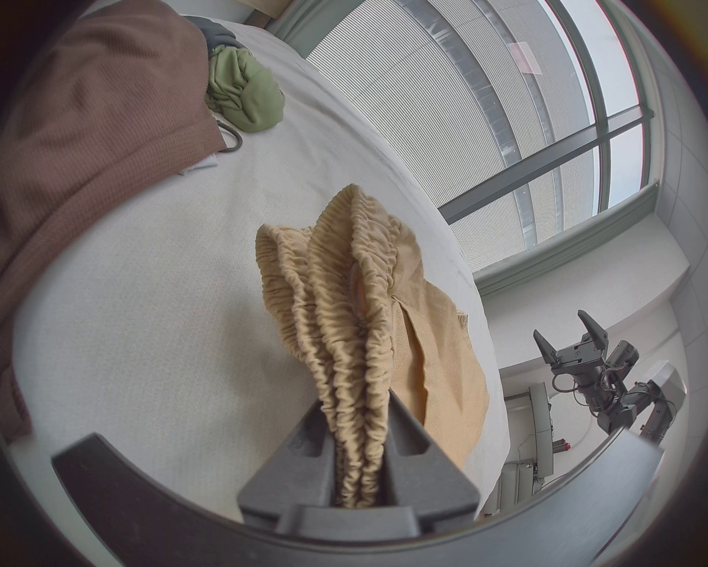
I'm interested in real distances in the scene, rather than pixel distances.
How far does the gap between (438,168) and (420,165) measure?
136 millimetres

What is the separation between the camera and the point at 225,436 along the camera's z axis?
2.50 inches

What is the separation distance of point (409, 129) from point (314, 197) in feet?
3.762

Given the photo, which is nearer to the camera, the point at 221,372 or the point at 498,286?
the point at 221,372

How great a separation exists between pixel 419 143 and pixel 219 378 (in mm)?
1353

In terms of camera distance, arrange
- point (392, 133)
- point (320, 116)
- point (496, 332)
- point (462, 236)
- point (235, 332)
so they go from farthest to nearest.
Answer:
point (496, 332) > point (462, 236) > point (392, 133) > point (320, 116) > point (235, 332)

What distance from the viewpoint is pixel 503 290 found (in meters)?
1.684

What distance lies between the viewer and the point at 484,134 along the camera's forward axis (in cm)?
85.6

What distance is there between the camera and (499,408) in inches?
22.30

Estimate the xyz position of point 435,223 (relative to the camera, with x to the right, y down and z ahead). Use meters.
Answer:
(0.335, -0.251, 0.731)

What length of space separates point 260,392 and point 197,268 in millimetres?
75

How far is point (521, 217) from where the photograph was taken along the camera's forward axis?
3.888ft

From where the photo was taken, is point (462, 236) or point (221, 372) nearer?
point (221, 372)

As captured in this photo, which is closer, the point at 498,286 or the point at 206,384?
the point at 206,384

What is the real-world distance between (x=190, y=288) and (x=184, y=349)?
0.102 ft

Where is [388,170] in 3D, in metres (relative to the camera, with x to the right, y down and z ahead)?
(0.094, -0.307, 0.468)

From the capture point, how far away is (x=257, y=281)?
11.1cm

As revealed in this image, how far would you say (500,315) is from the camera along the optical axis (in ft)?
5.439

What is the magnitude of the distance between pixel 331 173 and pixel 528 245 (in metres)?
2.017

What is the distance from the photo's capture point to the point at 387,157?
55.9cm

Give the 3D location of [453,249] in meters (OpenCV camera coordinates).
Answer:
(0.506, -0.176, 0.895)

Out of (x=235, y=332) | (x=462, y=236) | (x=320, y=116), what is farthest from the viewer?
(x=462, y=236)

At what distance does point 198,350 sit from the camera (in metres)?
0.073
